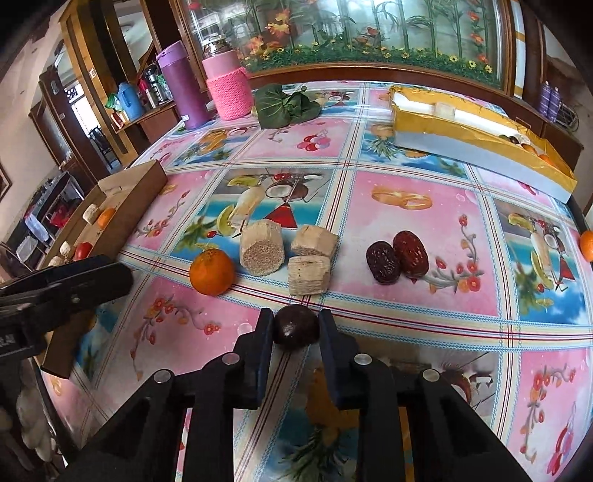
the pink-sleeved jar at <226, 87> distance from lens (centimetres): 32.5
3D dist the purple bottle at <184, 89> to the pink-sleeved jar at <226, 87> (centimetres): 12.0
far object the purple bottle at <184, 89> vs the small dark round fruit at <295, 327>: purple bottle
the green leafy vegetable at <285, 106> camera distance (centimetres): 30.1
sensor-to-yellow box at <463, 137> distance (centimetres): 16.5
